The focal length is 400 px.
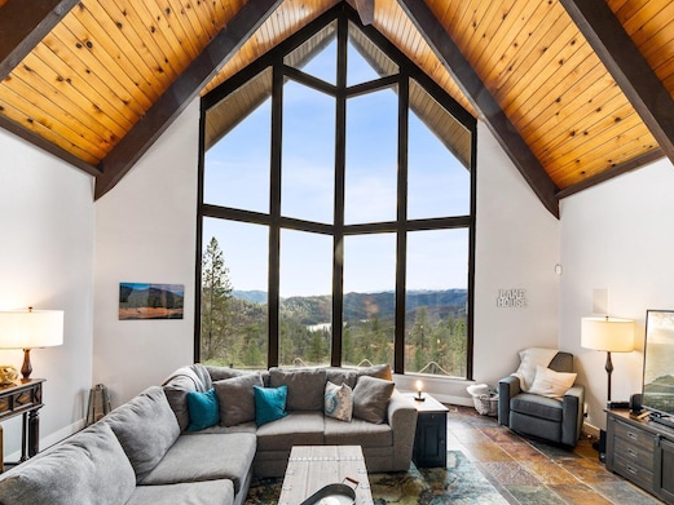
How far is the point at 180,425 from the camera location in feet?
11.1

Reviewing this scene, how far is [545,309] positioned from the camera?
5.44m

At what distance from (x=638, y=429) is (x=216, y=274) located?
4.77 metres

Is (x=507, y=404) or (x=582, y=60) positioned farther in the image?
(x=507, y=404)

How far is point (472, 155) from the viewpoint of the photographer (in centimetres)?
585

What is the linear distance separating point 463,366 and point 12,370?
511 cm

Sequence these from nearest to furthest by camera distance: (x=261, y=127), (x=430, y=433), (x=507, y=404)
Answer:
(x=430, y=433) → (x=507, y=404) → (x=261, y=127)

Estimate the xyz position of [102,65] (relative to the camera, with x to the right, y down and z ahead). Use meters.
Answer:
(-2.19, -1.76, 3.86)

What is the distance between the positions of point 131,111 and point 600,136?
510 centimetres

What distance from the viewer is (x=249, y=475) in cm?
317

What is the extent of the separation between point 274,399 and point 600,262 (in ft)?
13.0

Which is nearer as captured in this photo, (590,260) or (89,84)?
(89,84)

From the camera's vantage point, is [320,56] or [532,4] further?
[320,56]

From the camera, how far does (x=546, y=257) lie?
18.0 ft

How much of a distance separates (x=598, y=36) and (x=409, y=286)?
3728 millimetres

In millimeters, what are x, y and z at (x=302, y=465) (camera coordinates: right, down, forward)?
(-241, 1473, 2769)

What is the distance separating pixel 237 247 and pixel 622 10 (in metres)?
4.72

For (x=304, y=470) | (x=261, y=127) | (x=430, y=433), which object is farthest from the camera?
(x=261, y=127)

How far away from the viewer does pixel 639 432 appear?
131 inches

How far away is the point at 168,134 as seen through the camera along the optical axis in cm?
512

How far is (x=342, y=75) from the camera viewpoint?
6279 mm

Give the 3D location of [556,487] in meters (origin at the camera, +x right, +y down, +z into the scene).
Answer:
(1.84, 1.97, 3.32)

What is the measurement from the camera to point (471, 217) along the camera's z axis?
5.78 m
